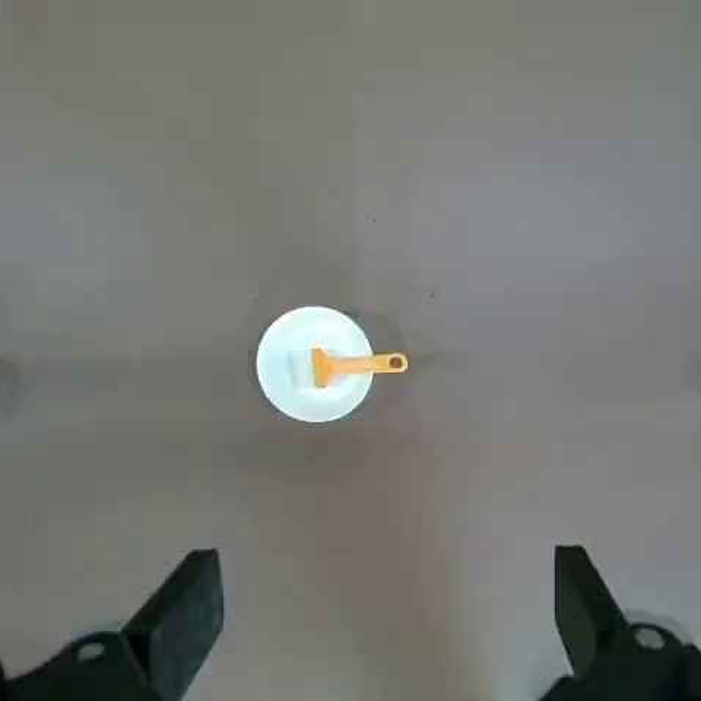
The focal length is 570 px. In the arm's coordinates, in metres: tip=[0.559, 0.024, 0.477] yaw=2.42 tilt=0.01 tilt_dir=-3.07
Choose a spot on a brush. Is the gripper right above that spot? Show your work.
Brush: at (357, 365)
Where the gripper would land: (415, 355)
Error right in the image ≈ -0.060 m
Error up in the image ≈ -0.006 m
Image right, in the arm's axes = (cos(yaw), sin(yaw)) = (cos(2.42), sin(2.42)) = (-0.751, 0.661)
Image up, in the arm's axes = (-sin(yaw), cos(yaw)) = (-0.661, -0.751)
Move = error right · image right + error up · image up = -0.060 · (-0.751, 0.661) + (-0.006) · (-0.661, -0.751) = (0.049, -0.035) m
Target = tip + move = (0.559, 0.024) + (0.049, -0.035) = (0.608, -0.011) m
Distance to move = √(0.049² + (-0.035)²) = 0.060 m
Lined up (within 0.02 m)? 0.060 ≥ 0.02, so no
